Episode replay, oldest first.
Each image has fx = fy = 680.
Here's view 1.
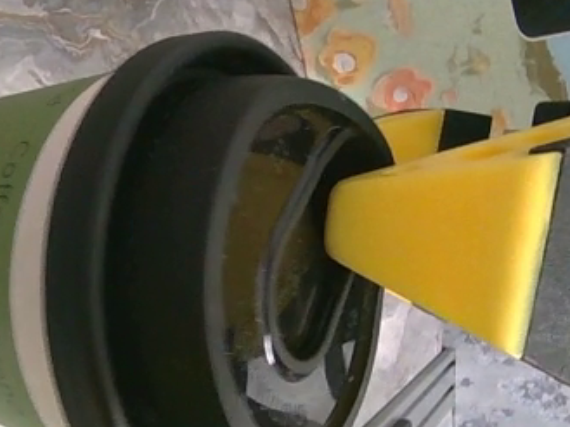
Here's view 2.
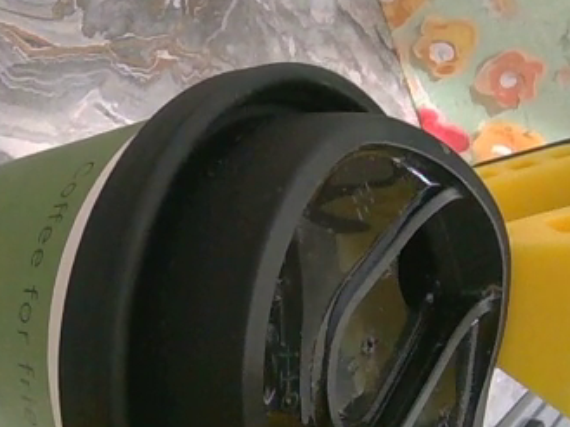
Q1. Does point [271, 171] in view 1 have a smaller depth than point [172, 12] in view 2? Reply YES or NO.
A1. YES

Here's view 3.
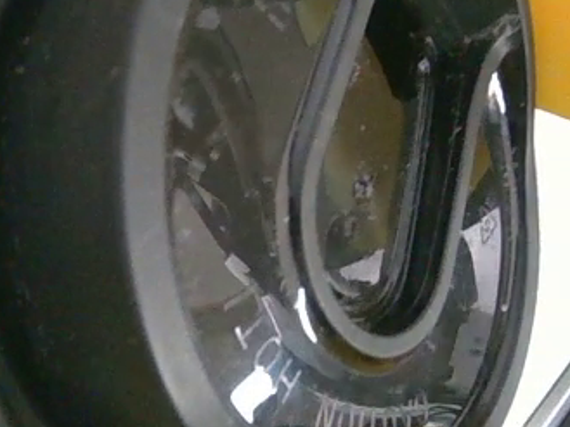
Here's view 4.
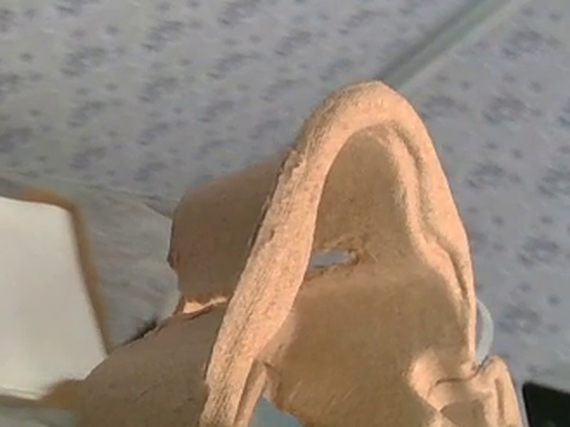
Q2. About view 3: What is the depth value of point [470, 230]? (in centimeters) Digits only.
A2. 9.0

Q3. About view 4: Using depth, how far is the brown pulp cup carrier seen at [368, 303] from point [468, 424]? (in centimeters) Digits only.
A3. 4.9

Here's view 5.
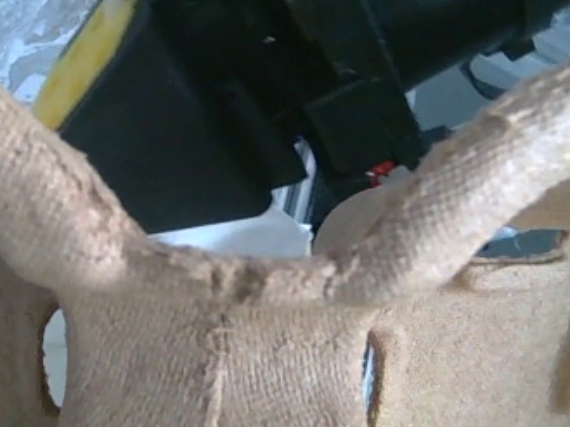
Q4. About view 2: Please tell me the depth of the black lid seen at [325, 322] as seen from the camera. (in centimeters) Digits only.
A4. 9.8

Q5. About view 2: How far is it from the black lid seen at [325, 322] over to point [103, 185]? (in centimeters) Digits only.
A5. 3.6

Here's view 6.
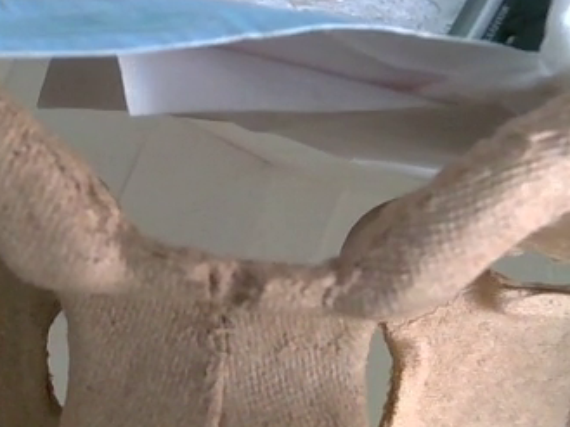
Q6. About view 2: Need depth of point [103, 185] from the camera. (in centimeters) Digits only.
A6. 8.9

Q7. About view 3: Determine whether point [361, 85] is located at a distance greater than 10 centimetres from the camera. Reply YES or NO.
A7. NO

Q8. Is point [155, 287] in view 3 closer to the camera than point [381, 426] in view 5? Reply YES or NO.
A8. YES

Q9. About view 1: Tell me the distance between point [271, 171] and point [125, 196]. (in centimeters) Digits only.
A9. 3.3

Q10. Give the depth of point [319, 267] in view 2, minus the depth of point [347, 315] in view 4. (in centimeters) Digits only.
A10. -6.0

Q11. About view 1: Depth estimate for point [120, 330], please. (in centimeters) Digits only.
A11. 8.4

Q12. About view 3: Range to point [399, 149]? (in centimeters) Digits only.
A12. 8.8

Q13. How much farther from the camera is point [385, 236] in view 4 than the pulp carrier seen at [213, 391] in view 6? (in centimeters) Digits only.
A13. 8.8

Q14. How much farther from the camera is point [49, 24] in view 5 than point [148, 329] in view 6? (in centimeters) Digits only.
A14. 42.5

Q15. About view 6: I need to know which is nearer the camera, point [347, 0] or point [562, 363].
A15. point [562, 363]

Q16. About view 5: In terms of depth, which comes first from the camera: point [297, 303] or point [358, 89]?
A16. point [297, 303]

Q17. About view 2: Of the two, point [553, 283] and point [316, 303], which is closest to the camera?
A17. point [316, 303]

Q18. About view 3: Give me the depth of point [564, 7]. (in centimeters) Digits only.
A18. 9.0

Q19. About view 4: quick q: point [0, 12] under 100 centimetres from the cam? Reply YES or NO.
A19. YES

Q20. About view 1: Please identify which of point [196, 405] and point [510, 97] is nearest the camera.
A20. point [196, 405]

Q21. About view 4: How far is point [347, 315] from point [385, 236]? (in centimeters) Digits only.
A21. 2.3

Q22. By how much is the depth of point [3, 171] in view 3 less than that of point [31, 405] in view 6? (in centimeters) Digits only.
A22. 3.1

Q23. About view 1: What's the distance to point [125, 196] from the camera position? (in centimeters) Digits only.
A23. 8.6

